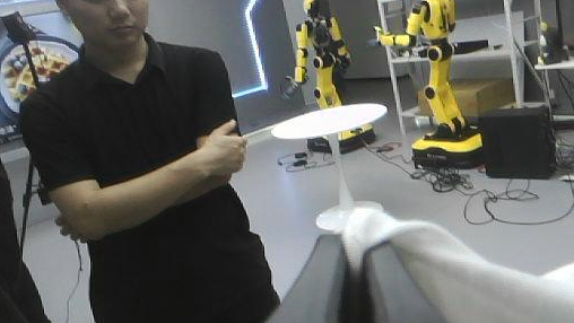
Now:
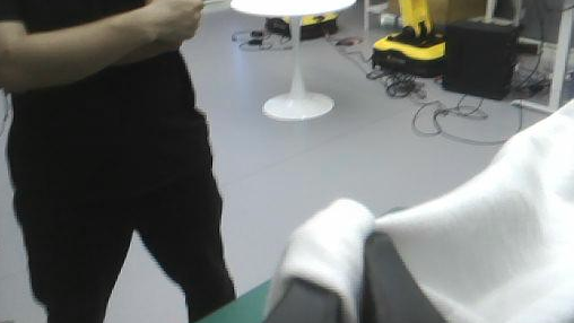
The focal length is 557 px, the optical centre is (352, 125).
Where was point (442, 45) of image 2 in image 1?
[478, 136]
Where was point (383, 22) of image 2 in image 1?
[418, 123]
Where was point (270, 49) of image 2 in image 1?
[315, 166]
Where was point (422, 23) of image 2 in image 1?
[455, 118]
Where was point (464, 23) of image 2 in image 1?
[497, 111]
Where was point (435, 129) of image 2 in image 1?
[487, 217]
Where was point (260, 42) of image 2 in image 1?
[304, 162]
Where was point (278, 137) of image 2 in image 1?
hidden
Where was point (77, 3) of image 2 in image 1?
[141, 157]
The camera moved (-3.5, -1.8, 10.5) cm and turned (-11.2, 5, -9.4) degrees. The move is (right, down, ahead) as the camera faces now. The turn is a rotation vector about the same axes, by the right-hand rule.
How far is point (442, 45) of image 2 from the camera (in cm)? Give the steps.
Same point in image 1: (478, 136)
Lens distortion: small
Corrected for the turn = (478, 136) rotated by (11.2, -5, 9.4) degrees = (434, 44)
Shift in x = 434 − 442 = -8 px, too small to triangulate
Estimated depth ≈ 373.9 cm
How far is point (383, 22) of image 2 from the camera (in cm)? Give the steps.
Same point in image 1: (418, 123)
Lens distortion: small
Corrected for the turn = (418, 123) rotated by (11.2, -5, 9.4) degrees = (378, 20)
Shift in x = 378 − 383 = -5 px, too small to triangulate
Estimated depth ≈ 430.1 cm
